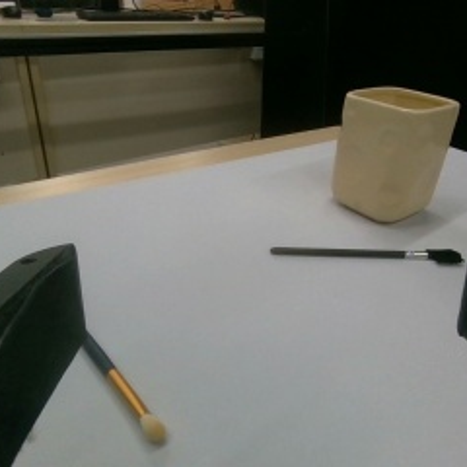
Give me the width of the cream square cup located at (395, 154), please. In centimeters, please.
9.8 centimeters
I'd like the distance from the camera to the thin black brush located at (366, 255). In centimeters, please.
35.0 centimeters
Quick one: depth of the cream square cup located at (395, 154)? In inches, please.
14.3 inches
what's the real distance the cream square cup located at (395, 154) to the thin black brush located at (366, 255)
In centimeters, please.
9.2 centimeters
